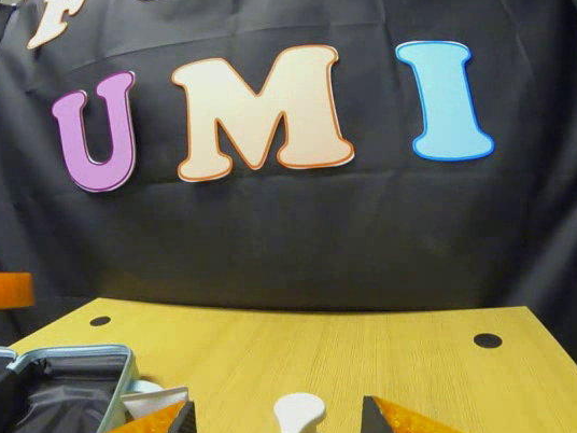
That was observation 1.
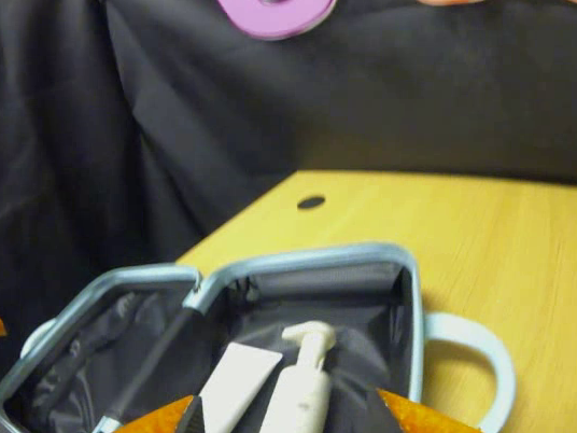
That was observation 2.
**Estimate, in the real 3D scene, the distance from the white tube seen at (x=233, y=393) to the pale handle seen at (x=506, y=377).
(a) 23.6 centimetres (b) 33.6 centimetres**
(a)

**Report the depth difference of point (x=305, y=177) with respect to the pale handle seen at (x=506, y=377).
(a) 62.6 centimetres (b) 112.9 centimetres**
(a)

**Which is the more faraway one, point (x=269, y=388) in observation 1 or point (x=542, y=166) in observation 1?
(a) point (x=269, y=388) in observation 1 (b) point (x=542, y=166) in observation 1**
(b)

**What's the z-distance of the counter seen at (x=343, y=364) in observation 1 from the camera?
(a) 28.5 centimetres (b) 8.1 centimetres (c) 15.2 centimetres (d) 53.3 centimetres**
(d)

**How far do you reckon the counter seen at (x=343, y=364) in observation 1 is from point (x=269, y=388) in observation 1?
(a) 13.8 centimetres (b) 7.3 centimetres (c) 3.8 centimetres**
(a)

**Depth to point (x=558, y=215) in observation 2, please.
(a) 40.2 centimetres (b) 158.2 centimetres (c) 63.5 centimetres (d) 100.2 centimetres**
(a)

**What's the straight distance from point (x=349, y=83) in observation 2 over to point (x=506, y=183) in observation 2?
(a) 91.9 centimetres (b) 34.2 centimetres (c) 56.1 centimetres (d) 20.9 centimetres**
(b)

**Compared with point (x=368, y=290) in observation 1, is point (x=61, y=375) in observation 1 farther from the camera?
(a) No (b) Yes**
(a)

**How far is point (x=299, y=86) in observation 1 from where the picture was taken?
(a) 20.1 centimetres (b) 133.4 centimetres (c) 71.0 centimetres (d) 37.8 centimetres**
(c)

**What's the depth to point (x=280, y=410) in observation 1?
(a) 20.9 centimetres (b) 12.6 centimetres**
(a)

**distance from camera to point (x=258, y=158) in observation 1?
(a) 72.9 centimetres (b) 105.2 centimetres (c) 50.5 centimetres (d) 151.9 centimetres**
(a)

